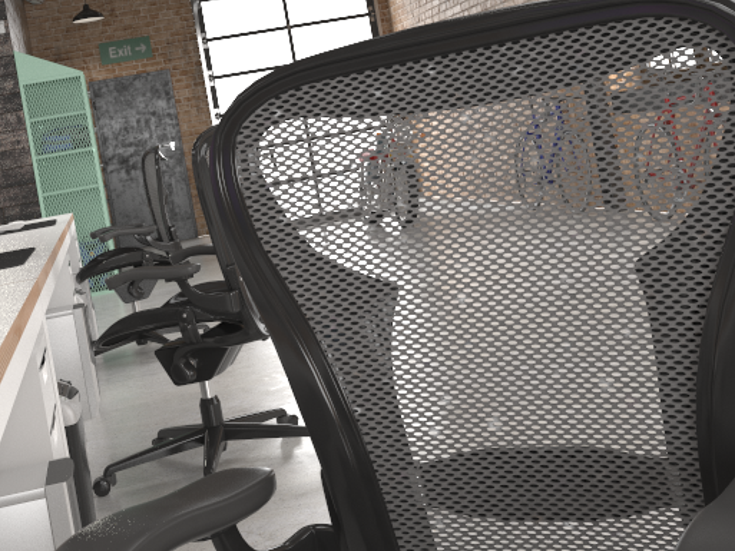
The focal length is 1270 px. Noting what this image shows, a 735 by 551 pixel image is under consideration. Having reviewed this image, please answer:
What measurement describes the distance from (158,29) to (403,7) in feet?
9.89

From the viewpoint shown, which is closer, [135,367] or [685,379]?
[685,379]

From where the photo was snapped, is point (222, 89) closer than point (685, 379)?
No

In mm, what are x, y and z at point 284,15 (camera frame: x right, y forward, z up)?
(-1034, 15570, 3245)

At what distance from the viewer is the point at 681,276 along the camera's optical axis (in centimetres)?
114

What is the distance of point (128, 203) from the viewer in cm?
1530

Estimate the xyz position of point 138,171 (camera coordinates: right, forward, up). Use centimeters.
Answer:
(-279, 1529, 126)

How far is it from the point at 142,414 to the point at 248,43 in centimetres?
1088

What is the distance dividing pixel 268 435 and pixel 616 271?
3000mm

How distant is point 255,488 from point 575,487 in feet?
1.00

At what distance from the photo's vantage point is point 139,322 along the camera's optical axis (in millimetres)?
3868

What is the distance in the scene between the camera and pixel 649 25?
3.76ft

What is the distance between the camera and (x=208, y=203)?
3759 millimetres

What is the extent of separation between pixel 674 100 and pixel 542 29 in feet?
0.47

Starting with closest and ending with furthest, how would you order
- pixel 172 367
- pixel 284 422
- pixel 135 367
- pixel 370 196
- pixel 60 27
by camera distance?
pixel 370 196, pixel 172 367, pixel 284 422, pixel 135 367, pixel 60 27

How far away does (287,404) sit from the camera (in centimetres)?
492

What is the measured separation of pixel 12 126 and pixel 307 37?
6172mm

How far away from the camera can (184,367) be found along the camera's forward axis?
12.9 feet

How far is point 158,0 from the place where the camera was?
15220 millimetres

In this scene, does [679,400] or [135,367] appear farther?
[135,367]

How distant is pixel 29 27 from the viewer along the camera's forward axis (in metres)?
14.9

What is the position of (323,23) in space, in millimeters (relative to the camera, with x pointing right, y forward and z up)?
(-553, 15676, 3154)

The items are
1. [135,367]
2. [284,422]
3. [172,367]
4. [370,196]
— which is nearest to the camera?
[370,196]
